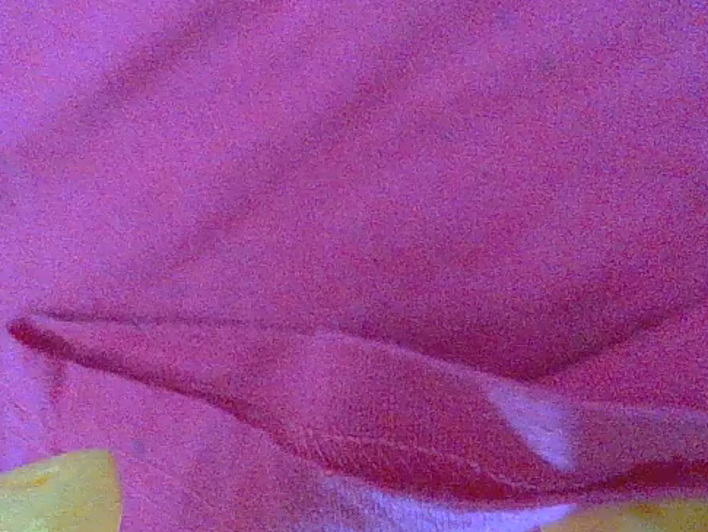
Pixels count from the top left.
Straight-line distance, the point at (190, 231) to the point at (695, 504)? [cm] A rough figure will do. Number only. 9
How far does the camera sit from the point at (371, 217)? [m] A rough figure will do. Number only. 0.10
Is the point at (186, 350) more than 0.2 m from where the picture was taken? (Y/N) N
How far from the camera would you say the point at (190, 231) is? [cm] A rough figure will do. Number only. 11
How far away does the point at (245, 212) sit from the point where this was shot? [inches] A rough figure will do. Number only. 4
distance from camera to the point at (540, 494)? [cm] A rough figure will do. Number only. 9
